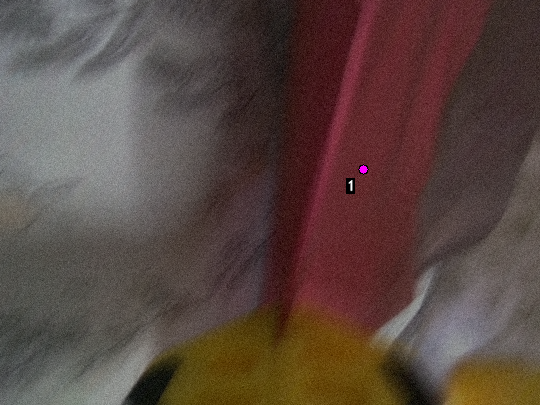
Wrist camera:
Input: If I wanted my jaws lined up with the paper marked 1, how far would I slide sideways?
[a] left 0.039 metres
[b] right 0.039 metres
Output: b
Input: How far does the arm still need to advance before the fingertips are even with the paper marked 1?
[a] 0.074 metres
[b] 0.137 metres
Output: a
